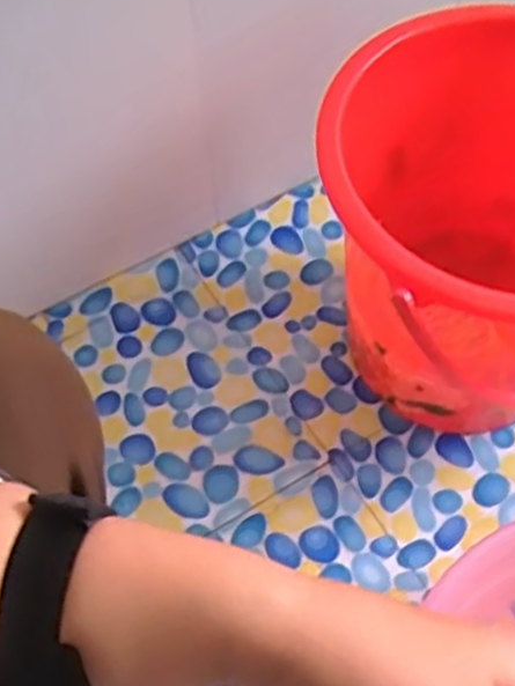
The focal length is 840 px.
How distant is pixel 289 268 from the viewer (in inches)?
36.47

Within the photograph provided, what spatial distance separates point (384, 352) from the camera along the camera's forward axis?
75.0 cm

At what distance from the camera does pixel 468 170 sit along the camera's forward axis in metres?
0.832

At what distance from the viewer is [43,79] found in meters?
0.706

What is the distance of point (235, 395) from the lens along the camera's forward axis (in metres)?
0.851

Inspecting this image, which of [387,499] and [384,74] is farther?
[387,499]

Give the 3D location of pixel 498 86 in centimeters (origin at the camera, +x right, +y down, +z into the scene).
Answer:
(21.3, -22.5, 74.7)

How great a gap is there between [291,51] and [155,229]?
0.742 feet

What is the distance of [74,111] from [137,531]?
0.551 meters

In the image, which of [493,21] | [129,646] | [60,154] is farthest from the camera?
[60,154]

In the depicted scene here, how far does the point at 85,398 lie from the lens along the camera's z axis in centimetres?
39.2

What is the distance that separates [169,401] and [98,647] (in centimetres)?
58.4

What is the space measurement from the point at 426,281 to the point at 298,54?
368mm

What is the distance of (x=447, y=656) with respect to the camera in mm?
252

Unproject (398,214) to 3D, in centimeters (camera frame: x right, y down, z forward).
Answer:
(14.6, -13.1, 86.9)

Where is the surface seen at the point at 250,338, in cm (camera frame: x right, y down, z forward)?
(-0.7, -0.4, 88.7)

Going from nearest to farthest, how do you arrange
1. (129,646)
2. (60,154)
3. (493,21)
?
(129,646) < (493,21) < (60,154)

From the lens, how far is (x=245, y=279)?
3.036ft

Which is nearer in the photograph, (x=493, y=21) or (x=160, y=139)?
(x=493, y=21)

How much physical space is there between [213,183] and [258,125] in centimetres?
7.7

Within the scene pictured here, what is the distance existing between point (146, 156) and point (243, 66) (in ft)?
0.414

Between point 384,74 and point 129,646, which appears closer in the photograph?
point 129,646

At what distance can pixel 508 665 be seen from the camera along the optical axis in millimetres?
258
